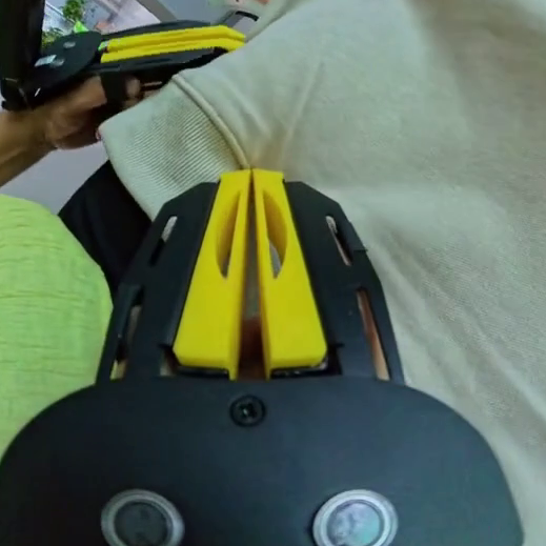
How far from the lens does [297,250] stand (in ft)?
0.282

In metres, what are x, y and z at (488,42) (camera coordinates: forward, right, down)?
(0.103, 0.125, -0.115)

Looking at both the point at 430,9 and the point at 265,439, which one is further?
the point at 430,9

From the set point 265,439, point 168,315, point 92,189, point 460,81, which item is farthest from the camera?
point 92,189

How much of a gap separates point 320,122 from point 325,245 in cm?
8.6

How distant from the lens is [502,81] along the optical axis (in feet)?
0.345

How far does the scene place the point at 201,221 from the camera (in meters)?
0.092

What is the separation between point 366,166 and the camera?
138 millimetres

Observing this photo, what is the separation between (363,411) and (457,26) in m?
0.197

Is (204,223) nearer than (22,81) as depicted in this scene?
Yes

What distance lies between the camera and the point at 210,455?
49 millimetres

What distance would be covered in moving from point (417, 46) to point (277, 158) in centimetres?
11.2

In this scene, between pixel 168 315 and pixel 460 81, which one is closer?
pixel 168 315

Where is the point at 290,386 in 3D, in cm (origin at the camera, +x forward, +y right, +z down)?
(5.7, 0.4, 2.2)

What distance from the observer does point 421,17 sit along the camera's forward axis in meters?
0.125

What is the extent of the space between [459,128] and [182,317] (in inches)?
6.02

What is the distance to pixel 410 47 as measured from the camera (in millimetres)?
128

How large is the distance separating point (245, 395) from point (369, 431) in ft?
0.080

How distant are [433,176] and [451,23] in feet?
0.332

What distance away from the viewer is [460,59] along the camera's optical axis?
117 mm

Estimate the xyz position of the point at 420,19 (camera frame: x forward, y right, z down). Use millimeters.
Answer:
(125, 99, -151)

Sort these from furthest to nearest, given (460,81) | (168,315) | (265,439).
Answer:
(460,81) → (168,315) → (265,439)

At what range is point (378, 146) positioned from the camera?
13.6cm
